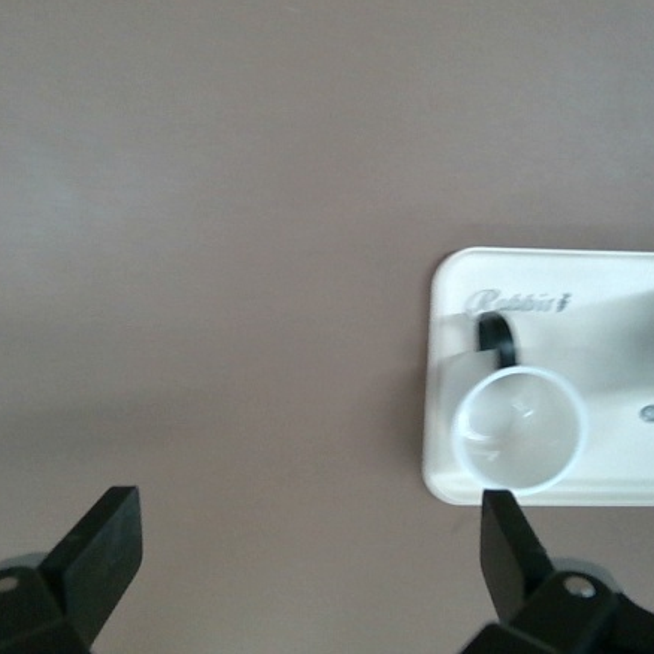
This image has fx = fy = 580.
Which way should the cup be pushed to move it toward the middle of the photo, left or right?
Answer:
Left.
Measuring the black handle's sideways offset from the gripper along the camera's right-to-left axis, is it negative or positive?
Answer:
Negative.
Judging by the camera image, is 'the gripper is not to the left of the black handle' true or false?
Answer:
False.
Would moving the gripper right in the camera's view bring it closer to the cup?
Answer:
Yes.
